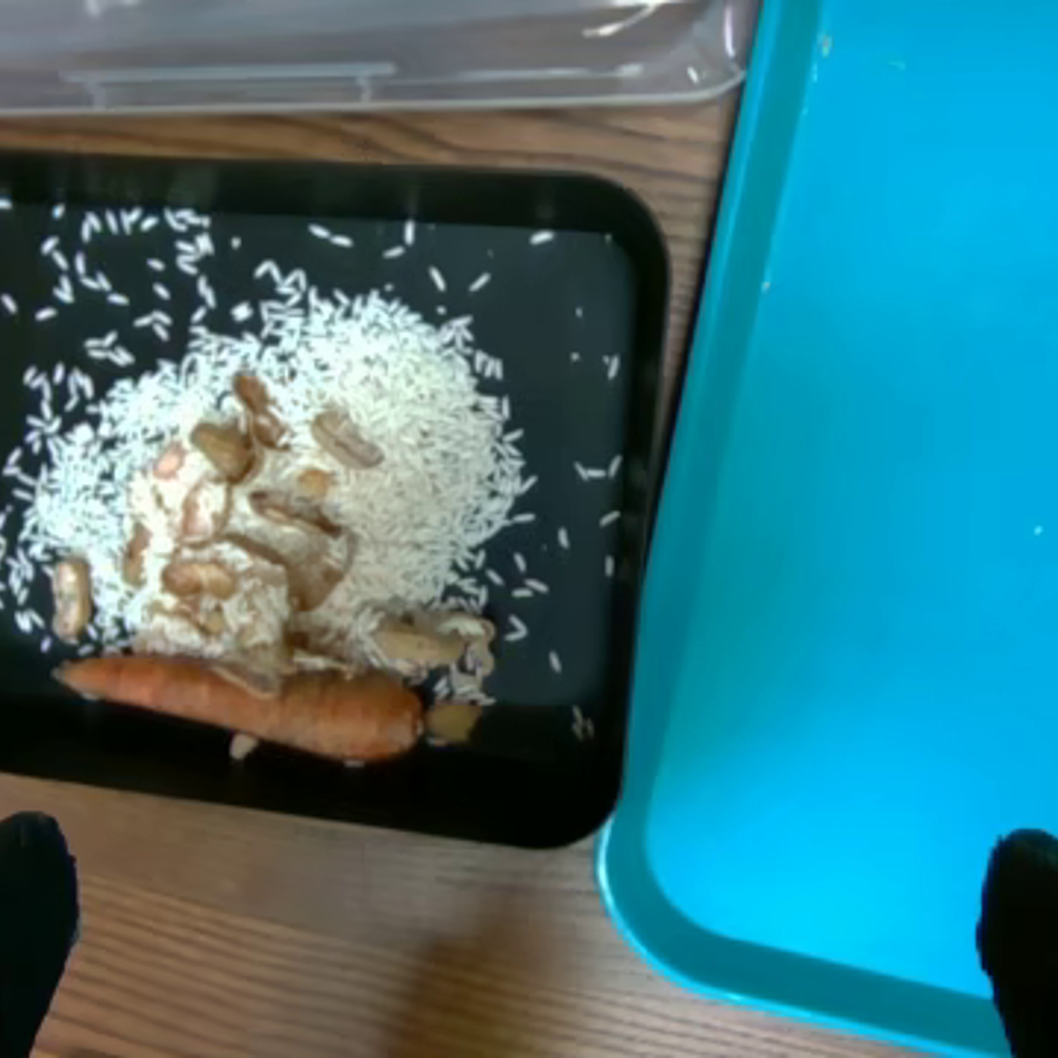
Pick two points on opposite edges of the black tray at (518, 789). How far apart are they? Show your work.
Actual span ≈ 19.2 cm
Edge pixels: (186, 796), (211, 161)
Span in the image = sqrt((211 - 186)^2 + (796 - 161)^2) = 635 px
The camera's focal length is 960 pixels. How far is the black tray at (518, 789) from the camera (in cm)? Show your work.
Distance from the camera = focal length * actual span / span in the image = 960 * 19.2 / 635 = 29.0 cm
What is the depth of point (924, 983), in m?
0.307
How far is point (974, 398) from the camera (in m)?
0.271
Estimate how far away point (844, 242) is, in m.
0.268
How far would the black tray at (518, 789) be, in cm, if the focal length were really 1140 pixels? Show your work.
Distance from the camera = focal length * actual span / span in the image = 1140 * 19.2 / 635 = 34.5 cm
